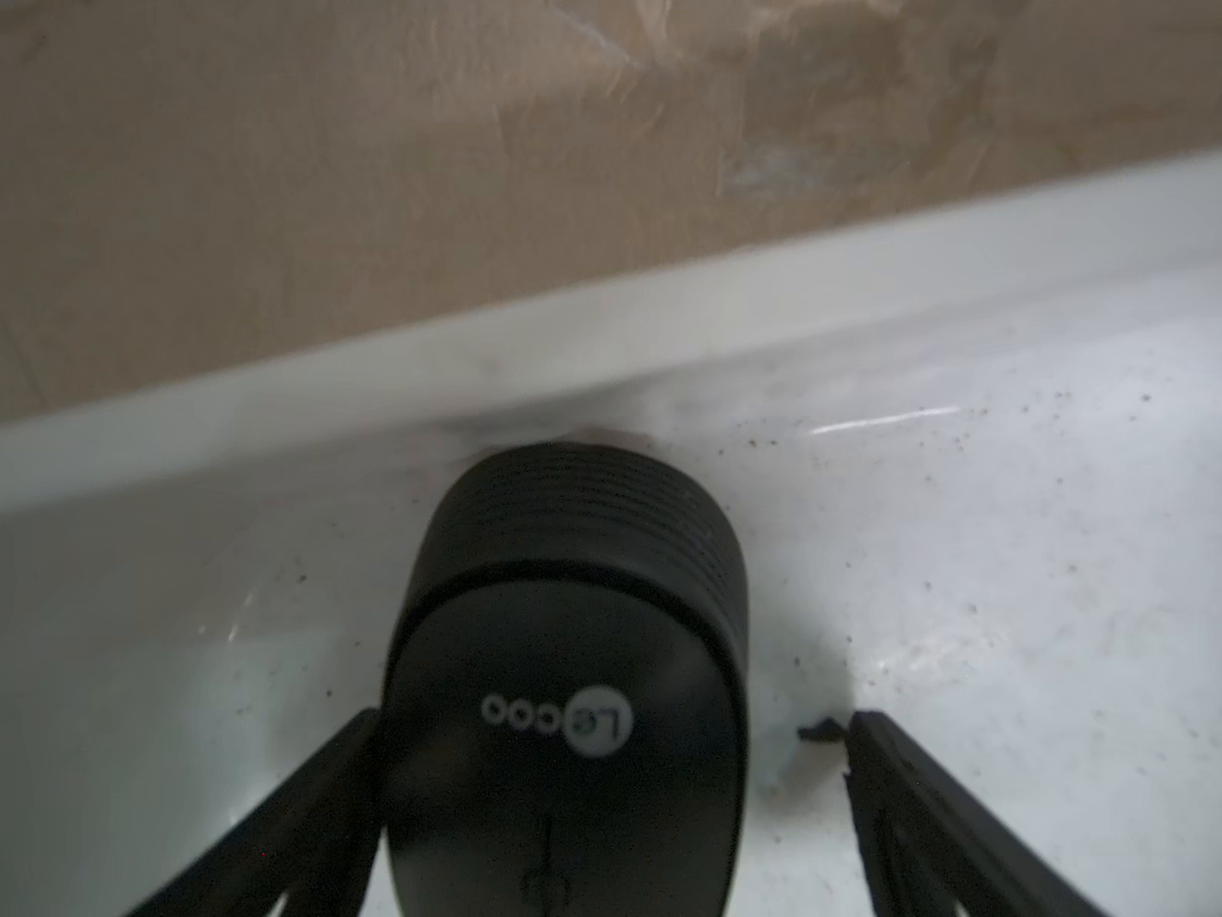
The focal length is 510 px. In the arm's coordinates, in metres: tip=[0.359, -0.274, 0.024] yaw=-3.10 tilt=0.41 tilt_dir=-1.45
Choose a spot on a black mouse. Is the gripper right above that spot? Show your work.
Black mouse: pixel (566, 708)
Where the gripper would land: (628, 735)
Offset right in the picture ≈ -0.007 m
Offset up in the picture ≈ 0.017 m
Picture right, in the arm's axes = (cos(yaw), sin(yaw)) = (cos(-3.10), sin(-3.10)) = (-0.999, -0.042)
Picture up, in the arm's axes = (-sin(yaw), cos(yaw)) = (0.042, -0.999)
Move = offset right × picture right + offset up × picture up = -0.007 × (-0.999, -0.042) + 0.017 × (0.042, -0.999) = (0.008, -0.017) m
Target = tip + move = (0.359, -0.274) + (0.008, -0.017) = (0.367, -0.291) m
Distance to move = √(0.008² + (-0.017)²) = 0.019 m
Lined up (within 0.02 m)? 0.019 < 0.02, so yes
